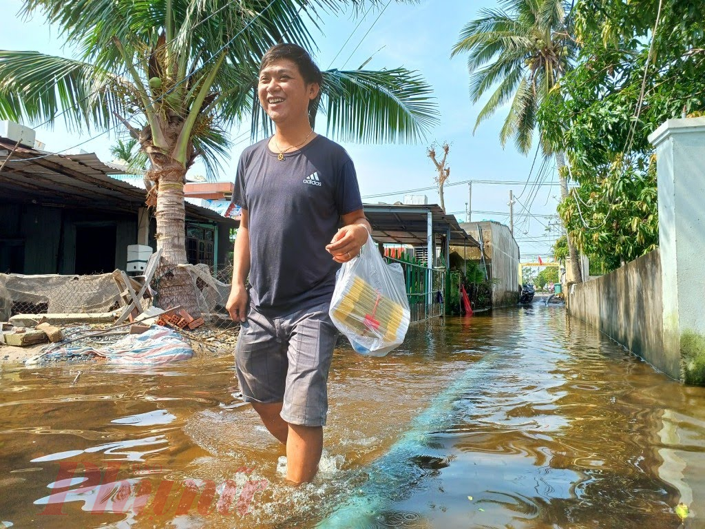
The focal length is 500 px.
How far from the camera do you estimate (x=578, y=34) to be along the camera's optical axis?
7598 millimetres

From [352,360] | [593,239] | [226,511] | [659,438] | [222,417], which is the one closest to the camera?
[226,511]

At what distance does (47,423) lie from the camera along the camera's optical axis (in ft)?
10.2

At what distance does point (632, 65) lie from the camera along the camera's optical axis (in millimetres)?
7332

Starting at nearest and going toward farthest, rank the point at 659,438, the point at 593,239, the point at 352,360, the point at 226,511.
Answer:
the point at 226,511
the point at 659,438
the point at 352,360
the point at 593,239

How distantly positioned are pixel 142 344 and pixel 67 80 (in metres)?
5.20

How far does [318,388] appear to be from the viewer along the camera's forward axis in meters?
2.01

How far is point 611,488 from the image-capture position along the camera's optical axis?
215cm

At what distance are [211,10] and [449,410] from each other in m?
6.18

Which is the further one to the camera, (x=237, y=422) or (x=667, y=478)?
(x=237, y=422)

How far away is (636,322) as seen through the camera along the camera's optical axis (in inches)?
262

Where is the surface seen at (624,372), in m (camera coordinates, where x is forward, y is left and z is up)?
(5.22, -2.82, -1.12)

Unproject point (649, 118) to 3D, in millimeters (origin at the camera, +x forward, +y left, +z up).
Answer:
(6680, -3933, 1937)

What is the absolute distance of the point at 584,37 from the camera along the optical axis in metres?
7.68

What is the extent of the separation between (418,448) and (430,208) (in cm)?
1098

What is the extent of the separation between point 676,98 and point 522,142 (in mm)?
15135

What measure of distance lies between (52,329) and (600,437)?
6.09m

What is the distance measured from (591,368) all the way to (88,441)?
16.2 feet

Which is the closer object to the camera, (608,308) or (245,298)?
(245,298)

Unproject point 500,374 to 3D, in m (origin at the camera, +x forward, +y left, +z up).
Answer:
(5.23, -1.53, -1.14)

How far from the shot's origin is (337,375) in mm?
5258

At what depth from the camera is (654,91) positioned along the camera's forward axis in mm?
6879

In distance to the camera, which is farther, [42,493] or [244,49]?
[244,49]
